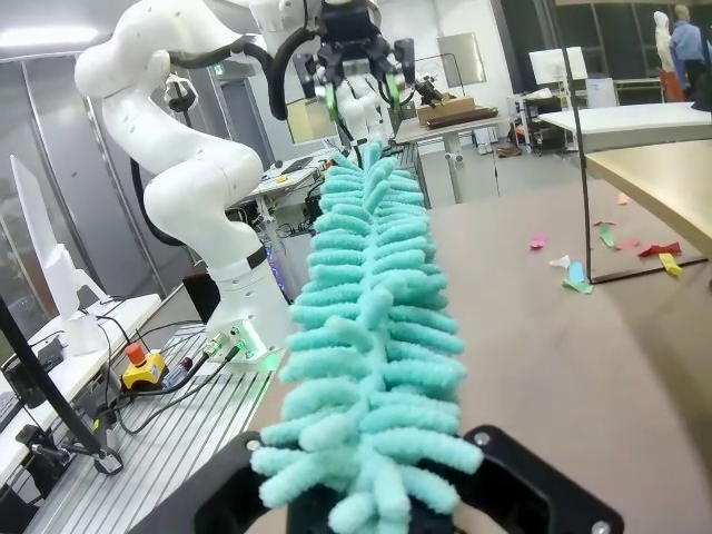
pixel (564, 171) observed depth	352.4 centimeters
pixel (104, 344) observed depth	76.4 centimeters
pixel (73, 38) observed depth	226.0 centimeters
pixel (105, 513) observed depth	46.6 centimeters
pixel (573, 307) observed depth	41.1 centimeters
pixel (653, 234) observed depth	48.9 centimeters
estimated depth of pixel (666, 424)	23.7 centimeters
